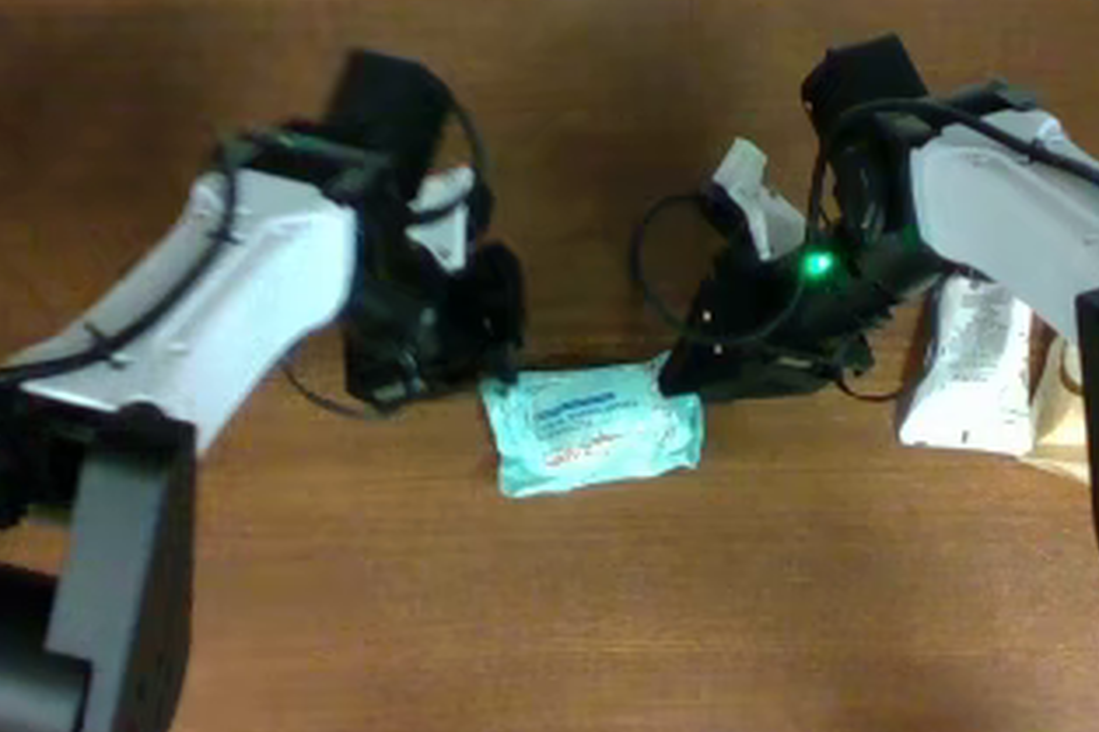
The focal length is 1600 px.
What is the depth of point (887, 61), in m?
0.812
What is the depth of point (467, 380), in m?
0.837
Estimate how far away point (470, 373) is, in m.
0.838
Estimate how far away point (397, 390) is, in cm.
83.4
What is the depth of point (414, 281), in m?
0.781
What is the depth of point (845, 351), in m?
0.871
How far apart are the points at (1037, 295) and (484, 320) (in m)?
0.297
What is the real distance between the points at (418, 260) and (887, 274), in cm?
23.5
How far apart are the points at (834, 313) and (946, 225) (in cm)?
13.6
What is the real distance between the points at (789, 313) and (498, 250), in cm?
15.5
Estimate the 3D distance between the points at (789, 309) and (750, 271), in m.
0.030
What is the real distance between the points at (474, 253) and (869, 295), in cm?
20.6
